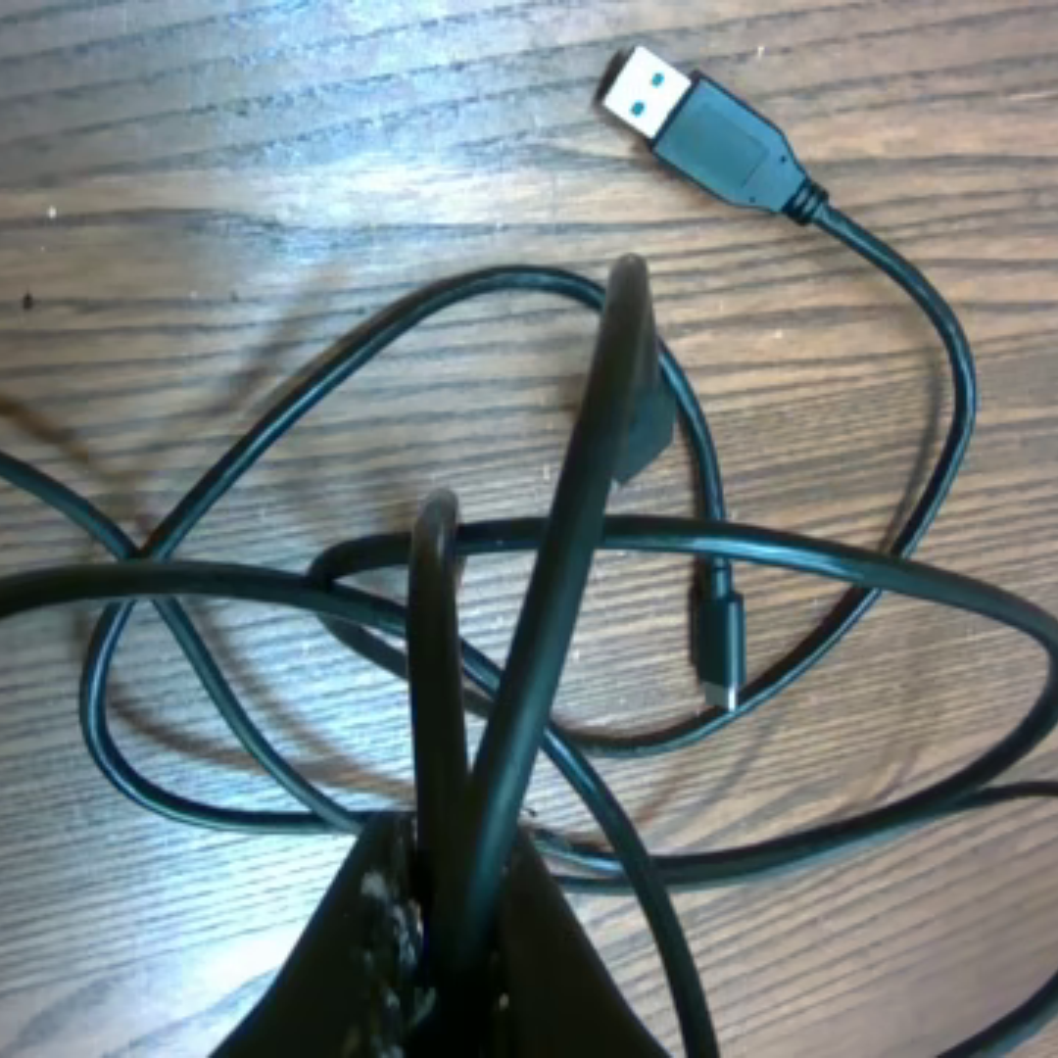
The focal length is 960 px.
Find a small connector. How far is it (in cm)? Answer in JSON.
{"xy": [709, 133], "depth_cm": 17.7}
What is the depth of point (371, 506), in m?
0.193
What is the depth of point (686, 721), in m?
0.233
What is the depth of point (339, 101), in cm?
16.7
